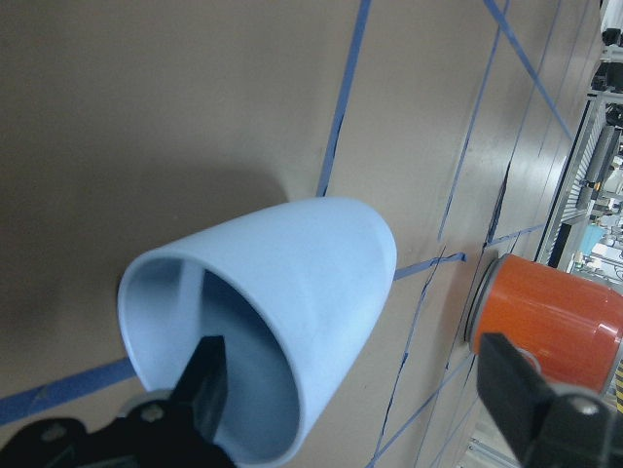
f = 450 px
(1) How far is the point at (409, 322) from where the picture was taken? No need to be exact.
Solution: The range from the camera to the point at (409, 322) is 46 cm.
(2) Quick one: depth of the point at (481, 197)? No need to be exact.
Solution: The camera is separated from the point at (481, 197) by 56 cm.
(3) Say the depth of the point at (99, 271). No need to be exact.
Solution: From the viewpoint of this photo, the point at (99, 271) is 16 cm away.
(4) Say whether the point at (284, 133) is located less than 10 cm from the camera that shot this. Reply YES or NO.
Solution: NO
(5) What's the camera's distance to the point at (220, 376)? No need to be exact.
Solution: From the lens, the point at (220, 376) is about 13 cm away.
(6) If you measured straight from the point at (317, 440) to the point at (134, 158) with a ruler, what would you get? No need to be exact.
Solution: The estimated distance from the point at (134, 158) to the point at (317, 440) is 28 cm.
